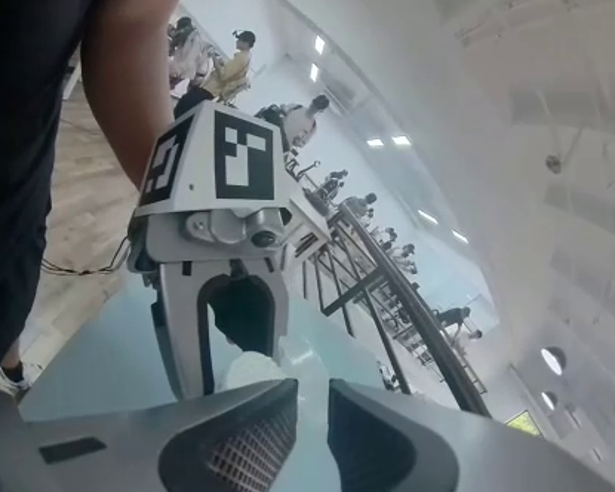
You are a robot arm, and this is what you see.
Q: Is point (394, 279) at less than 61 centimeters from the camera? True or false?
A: false
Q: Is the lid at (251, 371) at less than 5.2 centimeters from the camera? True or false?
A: false
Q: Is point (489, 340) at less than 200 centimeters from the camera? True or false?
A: false
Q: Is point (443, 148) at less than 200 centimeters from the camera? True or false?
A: false
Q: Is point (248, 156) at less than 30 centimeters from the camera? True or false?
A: true
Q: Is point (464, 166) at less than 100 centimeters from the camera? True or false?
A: false
